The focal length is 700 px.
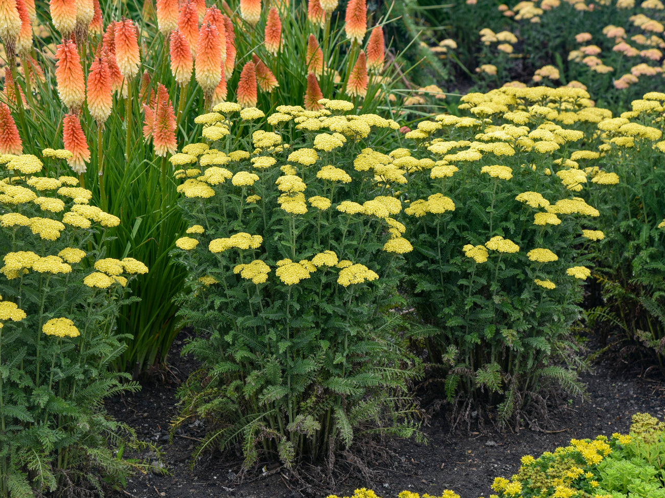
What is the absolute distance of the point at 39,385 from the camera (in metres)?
2.98

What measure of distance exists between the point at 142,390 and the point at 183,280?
0.76 m

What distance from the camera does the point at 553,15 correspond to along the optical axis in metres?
10.7

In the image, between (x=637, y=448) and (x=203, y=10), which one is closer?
(x=637, y=448)

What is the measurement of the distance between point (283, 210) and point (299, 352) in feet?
2.38

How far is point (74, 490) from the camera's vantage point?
3.27 metres

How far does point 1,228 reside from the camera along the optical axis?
297cm

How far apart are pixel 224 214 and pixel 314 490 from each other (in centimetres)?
148

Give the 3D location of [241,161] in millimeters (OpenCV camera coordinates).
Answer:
(-479, -457, 3660)

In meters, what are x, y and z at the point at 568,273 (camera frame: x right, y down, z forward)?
(1.34, 0.14, 3.96)

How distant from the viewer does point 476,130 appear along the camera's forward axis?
15.7 feet

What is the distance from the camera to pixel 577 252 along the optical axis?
13.7 ft

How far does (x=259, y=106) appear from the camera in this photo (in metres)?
5.40

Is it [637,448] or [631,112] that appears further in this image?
[631,112]

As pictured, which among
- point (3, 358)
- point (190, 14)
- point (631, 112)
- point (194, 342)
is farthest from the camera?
point (631, 112)

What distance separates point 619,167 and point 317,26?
2568 millimetres

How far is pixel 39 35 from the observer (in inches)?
322

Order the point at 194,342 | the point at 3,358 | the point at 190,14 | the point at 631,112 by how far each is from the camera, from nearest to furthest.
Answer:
the point at 3,358
the point at 194,342
the point at 190,14
the point at 631,112

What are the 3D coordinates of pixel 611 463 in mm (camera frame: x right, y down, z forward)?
(1282, 985, 3199)

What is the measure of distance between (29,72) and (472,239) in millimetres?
3015

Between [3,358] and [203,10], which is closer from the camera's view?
[3,358]

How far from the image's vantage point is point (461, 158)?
151 inches

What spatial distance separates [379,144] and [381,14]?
4098mm
